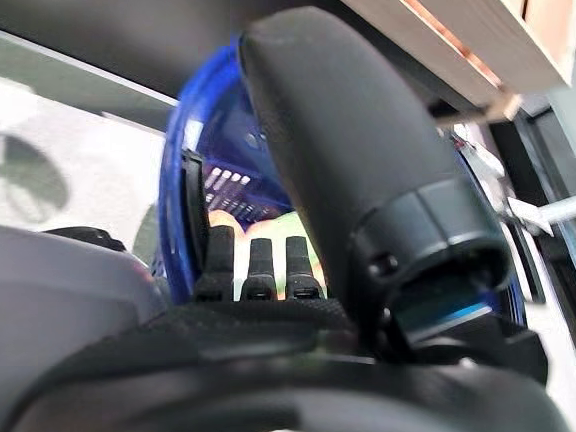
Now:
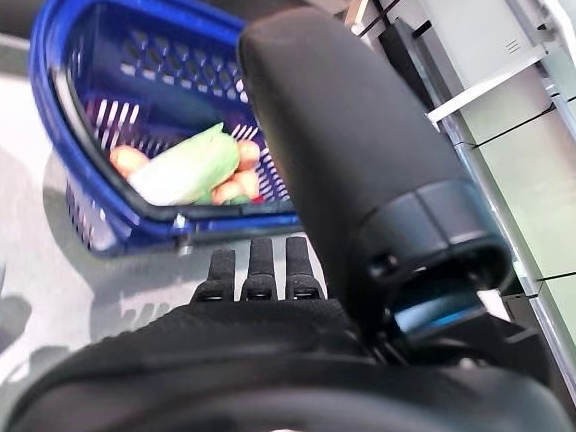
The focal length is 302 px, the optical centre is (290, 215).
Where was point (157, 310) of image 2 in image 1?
hidden
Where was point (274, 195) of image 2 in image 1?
hidden
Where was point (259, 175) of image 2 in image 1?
hidden
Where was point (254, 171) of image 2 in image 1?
hidden
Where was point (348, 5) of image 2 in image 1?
[498, 94]
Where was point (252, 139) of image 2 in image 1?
hidden
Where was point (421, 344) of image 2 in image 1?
on the gripper
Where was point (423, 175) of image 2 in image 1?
on the gripper
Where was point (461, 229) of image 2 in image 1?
on the gripper
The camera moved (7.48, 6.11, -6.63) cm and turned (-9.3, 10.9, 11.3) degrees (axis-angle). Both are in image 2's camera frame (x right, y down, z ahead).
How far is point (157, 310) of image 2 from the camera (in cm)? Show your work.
Same point in image 1: hidden, so can't triangulate
Estimated depth ≈ 51.2 cm
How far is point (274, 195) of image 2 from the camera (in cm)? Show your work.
Same point in image 1: hidden, so can't triangulate
Estimated depth ≈ 59.2 cm
